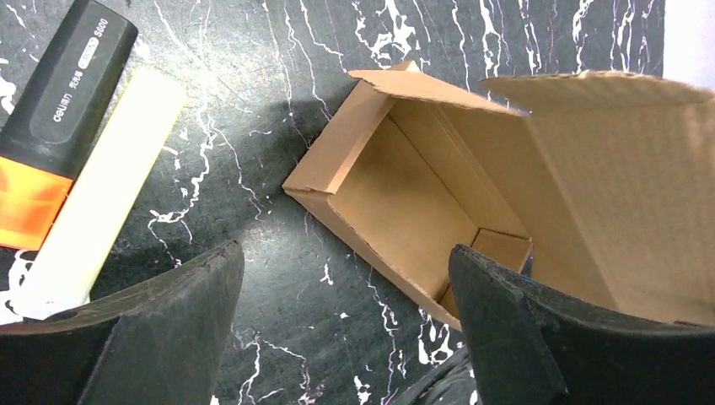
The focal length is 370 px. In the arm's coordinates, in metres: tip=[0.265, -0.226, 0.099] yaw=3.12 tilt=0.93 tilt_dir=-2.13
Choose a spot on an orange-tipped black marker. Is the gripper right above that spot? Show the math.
Orange-tipped black marker: pixel (48, 132)
Where the gripper would land: (268, 222)
Offset right in the picture ≈ -0.098 m
Offset up in the picture ≈ 0.047 m
Picture right, in the arm's axes = (cos(yaw), sin(yaw)) = (cos(3.12), sin(3.12)) = (-1.000, 0.022)
Picture up, in the arm's axes = (-sin(yaw), cos(yaw)) = (-0.022, -1.000)
Move = offset right × picture right + offset up × picture up = -0.098 × (-1.000, 0.022) + 0.047 × (-0.022, -1.000) = (0.097, -0.049) m
New position = tip + move = (0.265, -0.226) + (0.097, -0.049) = (0.362, -0.275) m
Distance to move = √(0.097² + (-0.049)²) = 0.109 m
Lined up (within 0.02 m)? 0.109 ≥ 0.02, so no
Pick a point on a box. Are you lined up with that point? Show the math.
Box: pixel (435, 169)
Where the gripper would land: (268, 222)
Offset right in the picture ≈ 0.131 m
Offset up in the picture ≈ 0.031 m
Picture right, in the arm's axes = (cos(yaw), sin(yaw)) = (cos(3.12), sin(3.12)) = (-1.000, 0.022)
Picture up, in the arm's axes = (-sin(yaw), cos(yaw)) = (-0.022, -1.000)
Move = offset right × picture right + offset up × picture up = 0.131 × (-1.000, 0.022) + 0.031 × (-0.022, -1.000) = (-0.132, -0.028) m
New position = tip + move = (0.265, -0.226) + (-0.132, -0.028) = (0.133, -0.254) m
Distance to move = √((-0.132)² + (-0.028)²) = 0.135 m
Lined up (within 0.02 m)? 0.135 ≥ 0.02, so no
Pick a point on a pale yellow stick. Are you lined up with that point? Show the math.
Pale yellow stick: pixel (72, 253)
Where the gripper would land: (268, 222)
Offset right in the picture ≈ -0.094 m
Offset up in the picture ≈ -0.004 m
Picture right, in the arm's axes = (cos(yaw), sin(yaw)) = (cos(3.12), sin(3.12)) = (-1.000, 0.022)
Picture up, in the arm's axes = (-sin(yaw), cos(yaw)) = (-0.022, -1.000)
Move = offset right × picture right + offset up × picture up = -0.094 × (-1.000, 0.022) + (-0.004) × (-0.022, -1.000) = (0.094, 0.002) m
New position = tip + move = (0.265, -0.226) + (0.094, 0.002) = (0.359, -0.224) m
Distance to move = √(0.094² + 0.002²) = 0.094 m
Lined up (within 0.02 m)? 0.094 ≥ 0.02, so no
